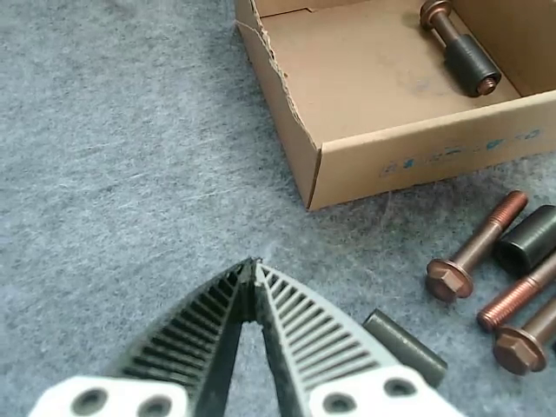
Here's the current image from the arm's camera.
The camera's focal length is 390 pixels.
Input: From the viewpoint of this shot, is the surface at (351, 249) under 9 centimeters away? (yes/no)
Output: No
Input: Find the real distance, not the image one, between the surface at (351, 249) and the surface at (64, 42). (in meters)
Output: Roughly 0.224 meters
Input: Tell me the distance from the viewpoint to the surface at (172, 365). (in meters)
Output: Roughly 0.083 meters
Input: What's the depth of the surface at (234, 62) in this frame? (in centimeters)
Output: Roughly 24.5 centimeters
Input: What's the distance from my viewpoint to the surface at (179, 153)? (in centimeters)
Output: Roughly 21.2 centimeters
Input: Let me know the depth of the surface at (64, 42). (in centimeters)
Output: Roughly 25.2 centimeters
